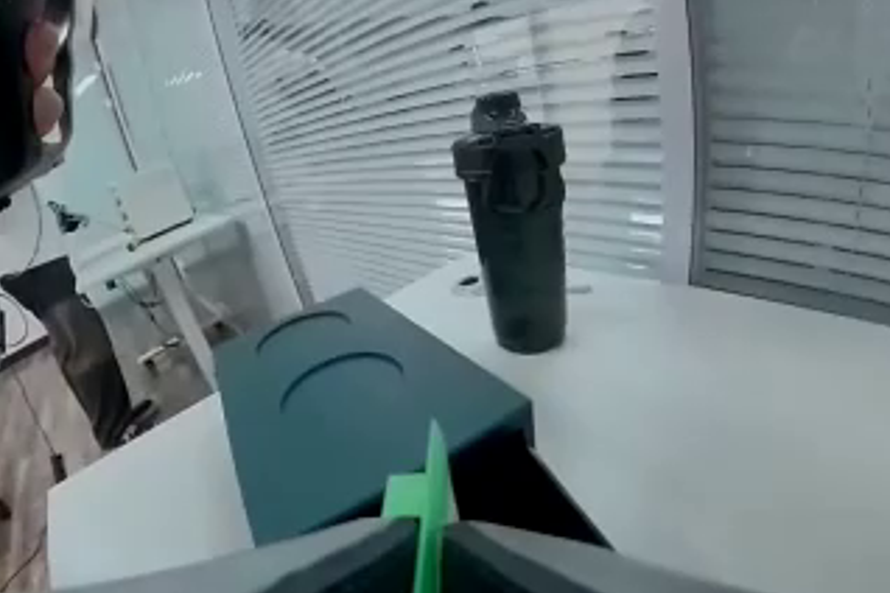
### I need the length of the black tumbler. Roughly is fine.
220 millimetres

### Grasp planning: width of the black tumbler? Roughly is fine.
74 millimetres

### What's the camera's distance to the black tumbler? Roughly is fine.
324 millimetres

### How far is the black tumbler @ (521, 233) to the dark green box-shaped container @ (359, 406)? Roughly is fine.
182 millimetres

